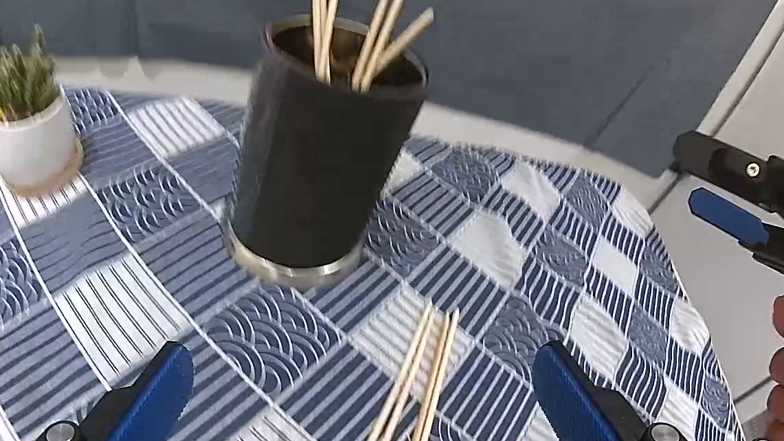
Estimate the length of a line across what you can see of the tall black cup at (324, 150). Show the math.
Physical size ≈ 19.1 cm
Edge pixels: (294, 284), (354, 22)
Size in pixels = √((354 - 294)² + (284 - 22)²) = 269 px
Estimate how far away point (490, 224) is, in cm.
42.7
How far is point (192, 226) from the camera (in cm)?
31.1
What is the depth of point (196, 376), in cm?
23.7
